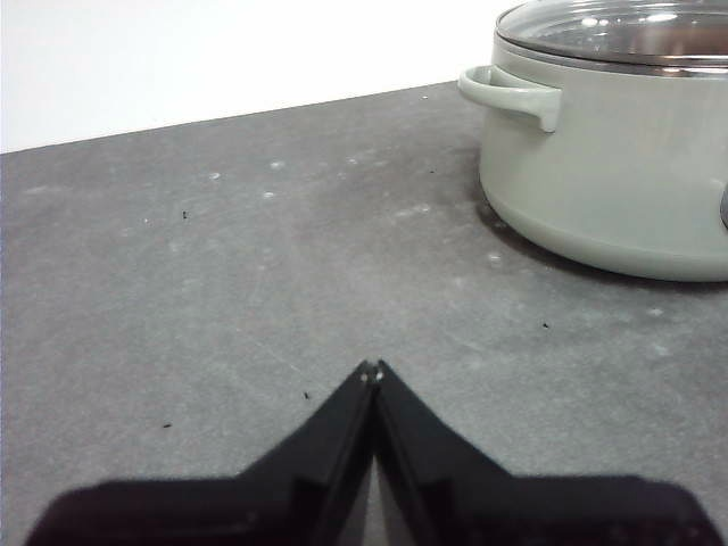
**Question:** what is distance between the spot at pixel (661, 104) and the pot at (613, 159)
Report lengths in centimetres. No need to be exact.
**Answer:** That's roughly 4 centimeters.

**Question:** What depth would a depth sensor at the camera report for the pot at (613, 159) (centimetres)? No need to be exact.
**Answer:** I'd say 28 centimeters.

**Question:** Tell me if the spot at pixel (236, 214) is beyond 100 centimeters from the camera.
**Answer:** no

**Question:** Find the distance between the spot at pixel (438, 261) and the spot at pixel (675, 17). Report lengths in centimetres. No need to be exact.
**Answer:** ~28 centimeters

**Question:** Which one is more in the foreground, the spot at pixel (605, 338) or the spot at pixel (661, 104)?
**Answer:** That would be the spot at pixel (661, 104).

